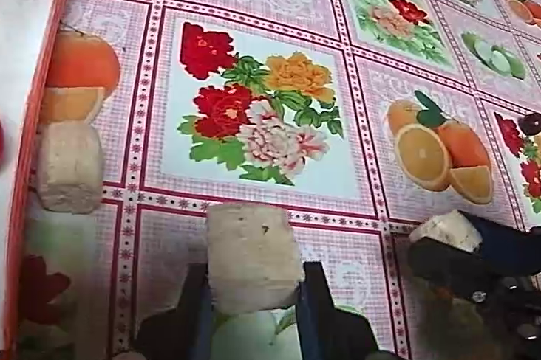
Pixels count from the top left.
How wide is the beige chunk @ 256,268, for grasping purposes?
About 23 millimeters, judging by the image.

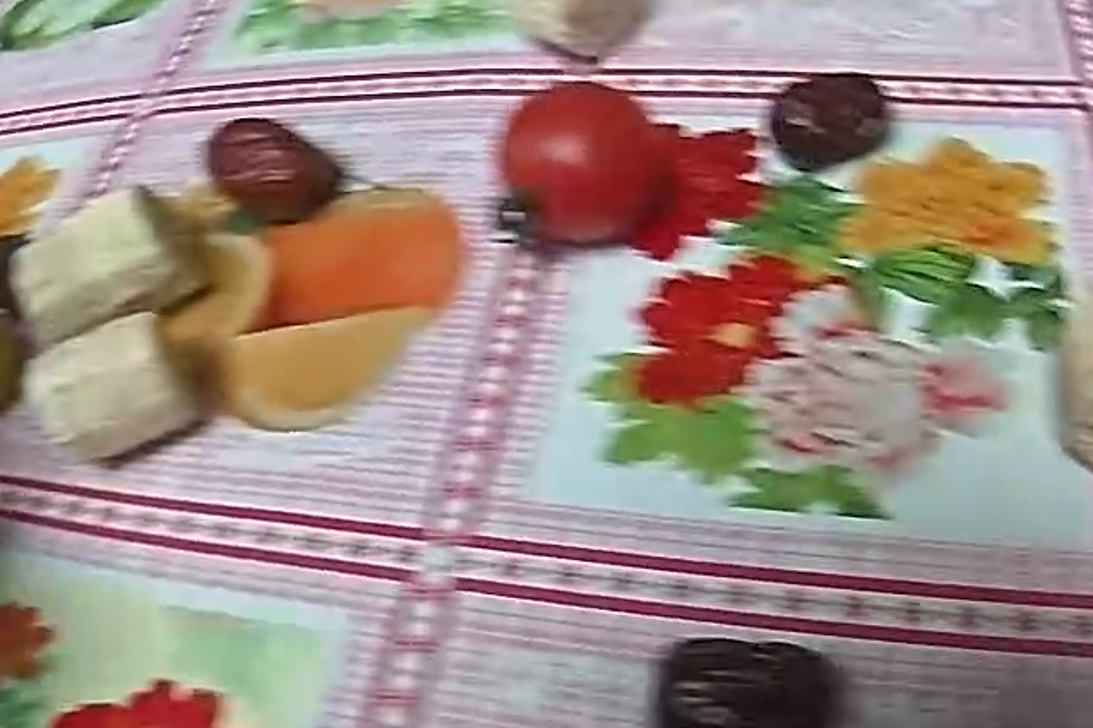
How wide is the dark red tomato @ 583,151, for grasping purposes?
About 31 millimeters, judging by the image.

